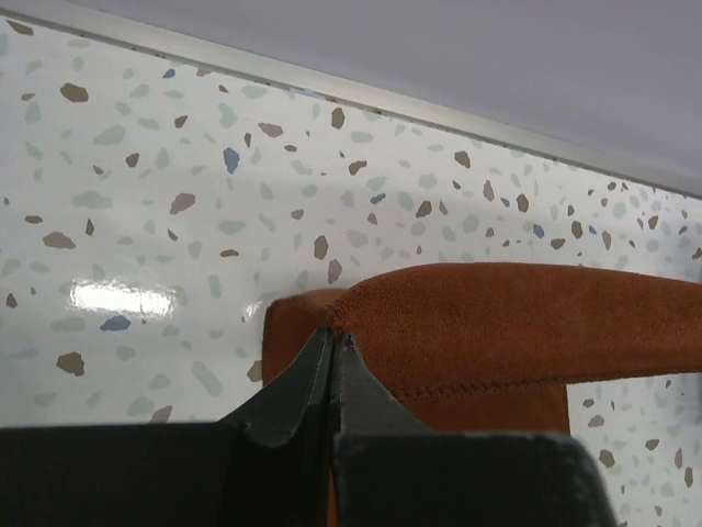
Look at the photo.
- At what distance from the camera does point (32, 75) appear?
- 316 mm
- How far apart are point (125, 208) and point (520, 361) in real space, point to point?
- 296 mm
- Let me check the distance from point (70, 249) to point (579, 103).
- 457 mm
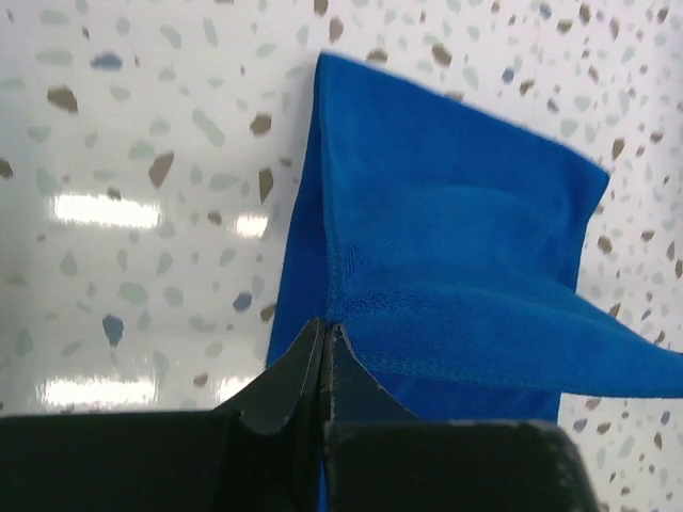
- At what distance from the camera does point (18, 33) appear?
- 267 mm
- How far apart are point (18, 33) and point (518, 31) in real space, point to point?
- 400 mm
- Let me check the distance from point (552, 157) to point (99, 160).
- 381 mm
